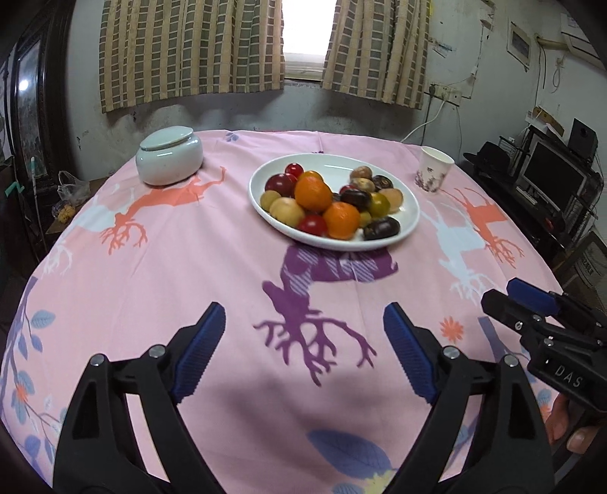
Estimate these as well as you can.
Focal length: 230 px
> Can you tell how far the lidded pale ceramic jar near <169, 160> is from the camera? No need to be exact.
~34 cm.
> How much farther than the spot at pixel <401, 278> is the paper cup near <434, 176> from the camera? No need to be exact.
~12 cm.
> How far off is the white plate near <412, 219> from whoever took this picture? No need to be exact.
~30 cm.
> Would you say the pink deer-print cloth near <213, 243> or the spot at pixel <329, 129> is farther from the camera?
The spot at pixel <329, 129>.
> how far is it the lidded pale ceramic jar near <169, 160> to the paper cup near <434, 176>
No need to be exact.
~48 cm.
